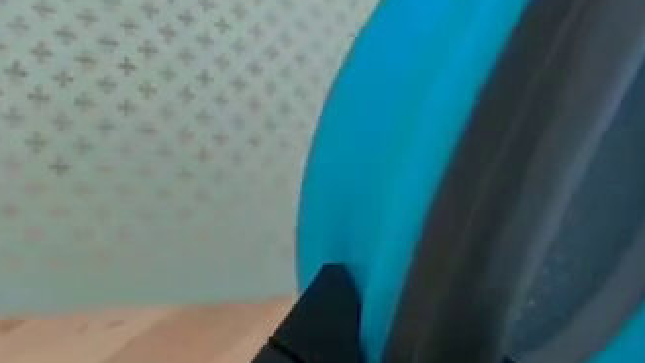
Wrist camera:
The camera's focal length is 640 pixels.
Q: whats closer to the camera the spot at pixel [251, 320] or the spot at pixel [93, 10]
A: the spot at pixel [93, 10]
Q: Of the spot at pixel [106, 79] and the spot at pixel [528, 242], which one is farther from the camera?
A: the spot at pixel [106, 79]
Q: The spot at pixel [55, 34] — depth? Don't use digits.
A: nine inches
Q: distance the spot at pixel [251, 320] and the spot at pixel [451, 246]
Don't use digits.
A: fifteen inches
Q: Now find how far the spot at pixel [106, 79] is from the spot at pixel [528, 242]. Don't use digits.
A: eight inches
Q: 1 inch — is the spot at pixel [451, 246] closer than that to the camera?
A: no
